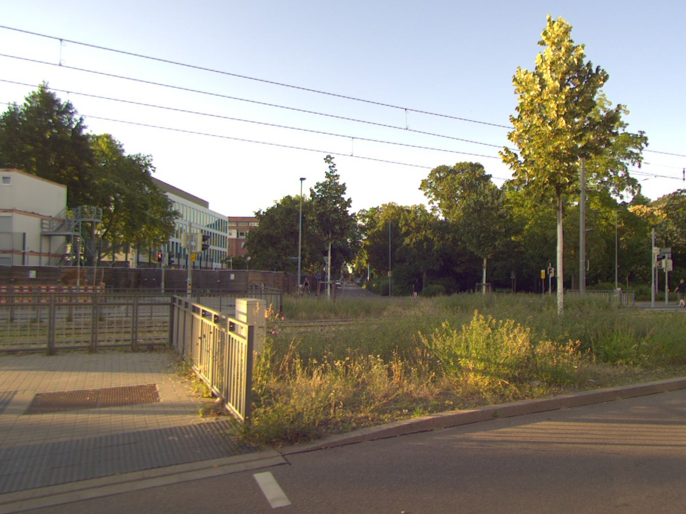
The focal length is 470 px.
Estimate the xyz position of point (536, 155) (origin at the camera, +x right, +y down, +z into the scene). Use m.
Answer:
(3.89, -1.96, 9.48)

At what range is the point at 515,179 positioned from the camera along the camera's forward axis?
34.4ft

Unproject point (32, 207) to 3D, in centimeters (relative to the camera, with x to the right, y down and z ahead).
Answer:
(-2343, -358, 3652)

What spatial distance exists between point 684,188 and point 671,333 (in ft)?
188

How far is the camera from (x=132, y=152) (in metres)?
60.4

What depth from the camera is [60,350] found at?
25.8 feet

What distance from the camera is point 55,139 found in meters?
45.0

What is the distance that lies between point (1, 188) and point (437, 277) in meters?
41.0

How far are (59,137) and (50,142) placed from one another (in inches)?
44.4

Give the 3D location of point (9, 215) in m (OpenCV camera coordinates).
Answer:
(-23.56, -2.84, 34.31)

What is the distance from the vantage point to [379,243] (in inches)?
2719

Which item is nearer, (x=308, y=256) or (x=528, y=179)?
(x=528, y=179)

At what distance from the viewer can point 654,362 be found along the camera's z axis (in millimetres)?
7107

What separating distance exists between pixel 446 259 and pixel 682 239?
85.6 ft

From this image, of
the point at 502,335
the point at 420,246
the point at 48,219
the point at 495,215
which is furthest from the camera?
the point at 420,246

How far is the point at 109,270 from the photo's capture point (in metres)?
33.6

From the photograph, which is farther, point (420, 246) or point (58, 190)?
point (420, 246)

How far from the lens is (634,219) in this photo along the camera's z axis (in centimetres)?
5175

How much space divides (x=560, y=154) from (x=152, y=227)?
65.3m

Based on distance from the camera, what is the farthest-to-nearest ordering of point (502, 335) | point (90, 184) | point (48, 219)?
point (90, 184) → point (48, 219) → point (502, 335)

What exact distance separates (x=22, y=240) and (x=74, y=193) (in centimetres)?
1525

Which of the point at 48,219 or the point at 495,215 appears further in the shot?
the point at 48,219

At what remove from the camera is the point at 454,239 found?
2030 inches
